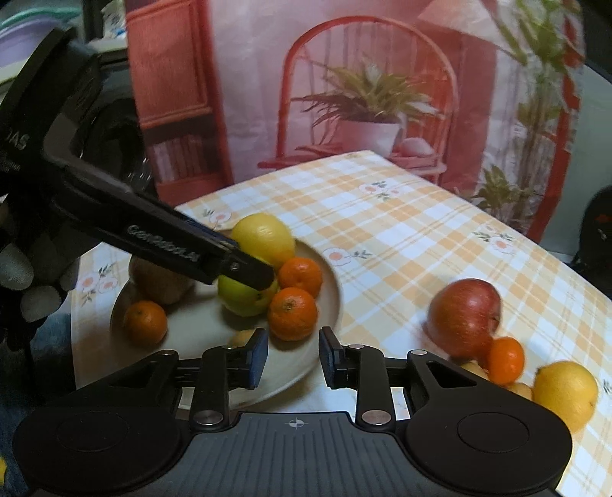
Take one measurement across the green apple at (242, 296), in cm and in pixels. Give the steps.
True size ≈ 4.0 cm
Edges: (218, 295), (271, 299)
Size in the image = √((271 - 218)² + (299 - 295)²) = 53 px
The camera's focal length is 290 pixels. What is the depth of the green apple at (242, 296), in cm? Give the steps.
Depth = focal length · true size / size in the image = 290 · 4.0 / 53 = 21.9 cm
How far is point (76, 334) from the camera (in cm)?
22.2
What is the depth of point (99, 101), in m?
0.65
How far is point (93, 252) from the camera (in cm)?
32.9
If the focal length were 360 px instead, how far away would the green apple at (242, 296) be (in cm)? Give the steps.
Depth = focal length · true size / size in the image = 360 · 4.0 / 53 = 27.2 cm
